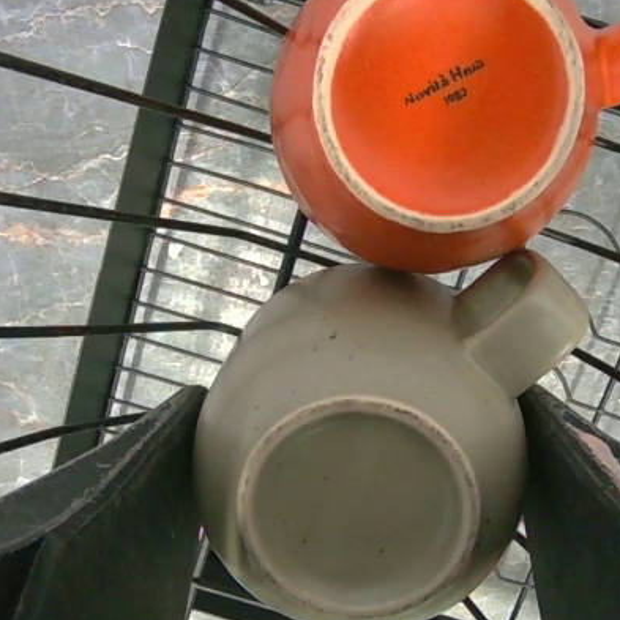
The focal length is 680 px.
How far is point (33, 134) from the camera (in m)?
0.341
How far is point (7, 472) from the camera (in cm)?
38.1
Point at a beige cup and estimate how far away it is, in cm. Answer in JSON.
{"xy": [358, 444], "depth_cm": 10.4}
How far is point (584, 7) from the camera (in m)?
0.326
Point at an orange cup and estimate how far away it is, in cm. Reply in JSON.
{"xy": [447, 81], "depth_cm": 9.7}
